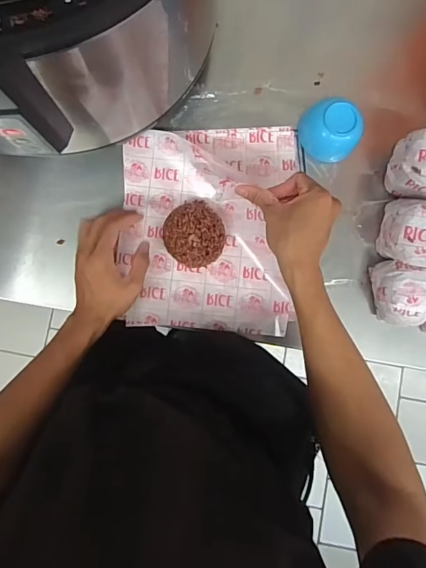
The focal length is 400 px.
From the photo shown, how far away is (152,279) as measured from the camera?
0.558m

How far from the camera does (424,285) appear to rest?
542 mm

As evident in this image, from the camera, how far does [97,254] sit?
46.5cm

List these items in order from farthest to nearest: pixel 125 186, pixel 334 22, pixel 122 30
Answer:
pixel 334 22, pixel 125 186, pixel 122 30

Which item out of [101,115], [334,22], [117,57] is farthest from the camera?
[334,22]

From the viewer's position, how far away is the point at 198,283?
56.5 cm

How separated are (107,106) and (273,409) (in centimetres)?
40.9

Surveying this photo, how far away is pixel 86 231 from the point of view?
487mm

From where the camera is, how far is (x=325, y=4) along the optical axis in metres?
0.608

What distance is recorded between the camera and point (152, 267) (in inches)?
21.96

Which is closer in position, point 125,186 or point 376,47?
point 125,186

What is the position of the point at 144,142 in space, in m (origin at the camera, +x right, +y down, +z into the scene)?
(-0.099, -0.206, 0.554)

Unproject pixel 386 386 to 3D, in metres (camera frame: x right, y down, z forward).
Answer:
(0.556, 0.320, 1.379)

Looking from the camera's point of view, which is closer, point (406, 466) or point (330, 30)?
point (406, 466)

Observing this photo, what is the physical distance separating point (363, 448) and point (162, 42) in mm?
464

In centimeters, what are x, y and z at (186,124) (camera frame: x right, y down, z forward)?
(-4.0, -24.0, 57.6)

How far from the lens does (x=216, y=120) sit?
0.580 m

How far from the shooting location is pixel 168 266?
1.847 ft

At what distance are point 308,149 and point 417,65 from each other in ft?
0.906

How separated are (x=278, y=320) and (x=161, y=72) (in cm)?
36.0

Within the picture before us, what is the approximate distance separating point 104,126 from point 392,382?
1.230m

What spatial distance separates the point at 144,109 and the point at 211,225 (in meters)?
0.175
